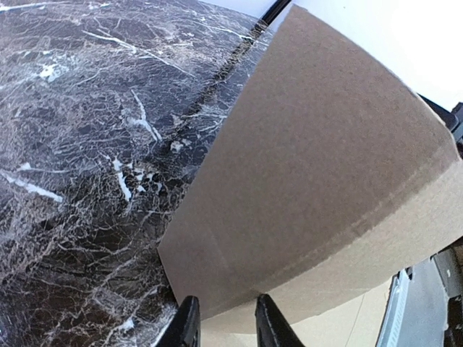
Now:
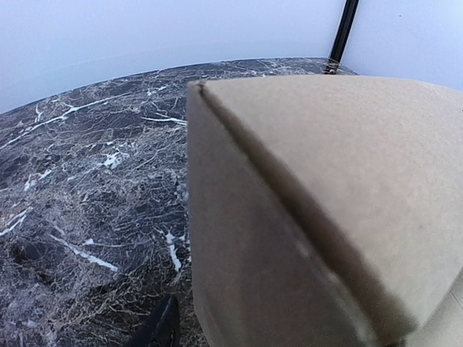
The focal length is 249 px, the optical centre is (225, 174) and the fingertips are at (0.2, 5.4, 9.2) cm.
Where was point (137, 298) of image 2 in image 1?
[89, 232]
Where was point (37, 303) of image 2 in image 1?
out of view
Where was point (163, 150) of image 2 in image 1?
[106, 69]
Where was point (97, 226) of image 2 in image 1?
[34, 148]
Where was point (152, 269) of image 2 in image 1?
[101, 198]
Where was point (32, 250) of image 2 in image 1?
out of view
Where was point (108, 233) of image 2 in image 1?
[48, 157]
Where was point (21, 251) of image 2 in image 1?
out of view
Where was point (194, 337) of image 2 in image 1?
[153, 271]
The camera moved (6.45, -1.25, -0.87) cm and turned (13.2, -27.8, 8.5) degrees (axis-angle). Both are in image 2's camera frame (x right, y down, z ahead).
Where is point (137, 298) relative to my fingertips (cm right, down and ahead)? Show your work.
In image 1: (89, 232)
Lens distortion: large, but it has little effect on this depth
With the camera's turn undone = (89, 232) rotated by (-13.2, 27.8, -8.5) degrees = (230, 297)
Shift in x = 230 - 137 = 93 px
Pixels from centre = 230 - 225 = 5 px
Depth = (focal length · move right - pixels from centre · move ahead) / shift = (249 · 6.45 - 5 · (-0.87)) / 93 = (1606.05 - (-4.35)) / 93 = 1610.4 / 93 = 17.3 cm
Right of the camera ≈ -7.0 cm
Down from the camera ≈ 9.9 cm
Offset = (right, down, depth) - fingertips = (-7.0, 9.9, 17.3) - (0.2, 5.4, 9.2) = (-7.2, 4.5, 8.1) cm
Is that point where the fingertips would close? no
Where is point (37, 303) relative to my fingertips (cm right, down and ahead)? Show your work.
In image 1: out of view, so can't triangulate
Depth ≈ 15.2 cm
Right of the camera ≈ -16.4 cm
Down from the camera ≈ 11.3 cm
Offset = (right, down, depth) - fingertips = (-16.4, 11.3, 15.2) - (0.2, 5.4, 9.2) = (-16.6, 5.9, 6.0) cm
Is that point where the fingertips would close? no
